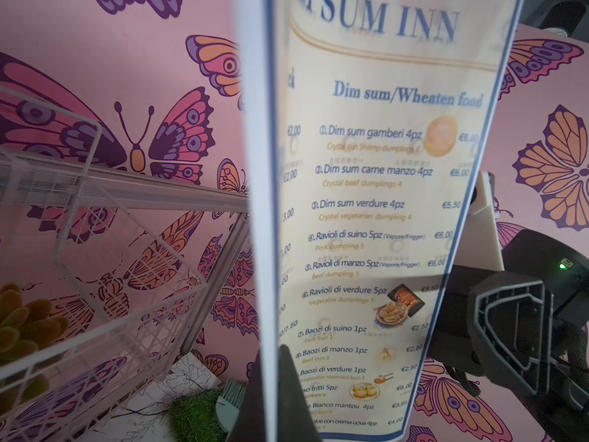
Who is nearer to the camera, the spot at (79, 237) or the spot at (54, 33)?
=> the spot at (54, 33)
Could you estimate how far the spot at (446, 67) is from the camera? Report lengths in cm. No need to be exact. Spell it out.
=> ten centimetres
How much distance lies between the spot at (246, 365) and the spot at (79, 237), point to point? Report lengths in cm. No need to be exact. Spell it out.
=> fifty centimetres
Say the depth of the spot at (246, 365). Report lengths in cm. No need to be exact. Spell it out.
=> sixty-three centimetres
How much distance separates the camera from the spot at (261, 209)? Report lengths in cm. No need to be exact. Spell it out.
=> six centimetres
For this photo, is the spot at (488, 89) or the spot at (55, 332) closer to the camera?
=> the spot at (488, 89)
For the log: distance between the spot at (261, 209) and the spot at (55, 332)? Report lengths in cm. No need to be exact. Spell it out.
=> fifteen centimetres
